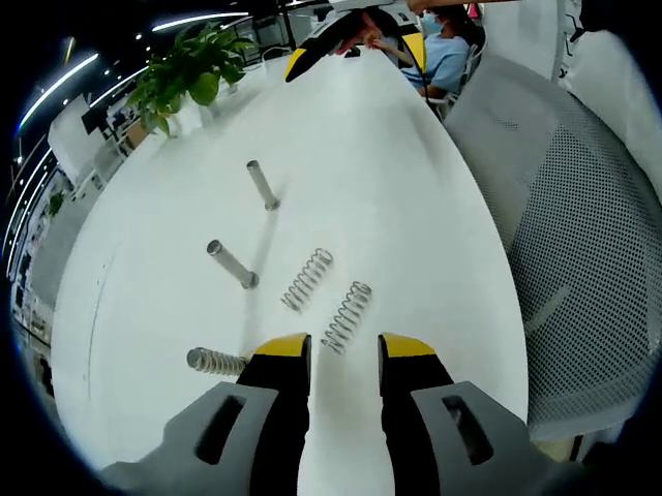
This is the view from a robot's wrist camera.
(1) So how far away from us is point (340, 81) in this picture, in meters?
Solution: 0.486 meters
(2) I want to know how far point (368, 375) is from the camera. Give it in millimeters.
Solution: 128 millimeters
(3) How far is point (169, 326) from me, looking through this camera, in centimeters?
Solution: 15.9 centimeters
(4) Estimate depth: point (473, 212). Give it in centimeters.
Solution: 19.2 centimeters
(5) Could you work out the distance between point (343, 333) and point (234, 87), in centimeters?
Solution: 92.5 centimeters
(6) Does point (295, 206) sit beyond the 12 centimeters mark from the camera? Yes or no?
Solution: yes
